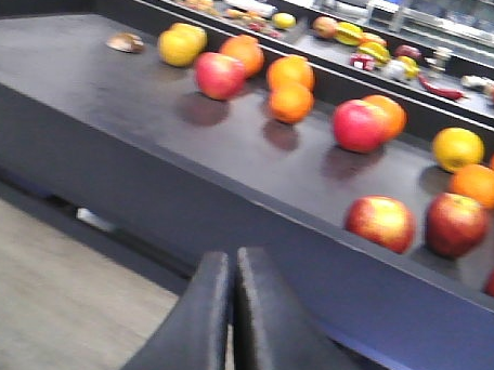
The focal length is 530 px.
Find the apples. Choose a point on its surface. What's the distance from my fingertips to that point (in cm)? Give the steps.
Where the fingertips would meet: at (236, 286), depth ≈ 12.0 cm
Apples: at (381, 221), depth ≈ 59.2 cm
Ahead = object depth - fingertip depth = 59.2 - 12.0 = 47.2 cm
Right of the fingertips ≈ 16.1 cm
Down from the fingertips ≈ 4.6 cm
Straight-line distance = sqrt(ahead^2 + right^2 + down^2) = sqrt(47.2^2 + 16.1^2 + 4.6^2) = 50.1 cm
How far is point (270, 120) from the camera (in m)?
1.011
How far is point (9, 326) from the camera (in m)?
0.892
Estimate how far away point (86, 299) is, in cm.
80.4
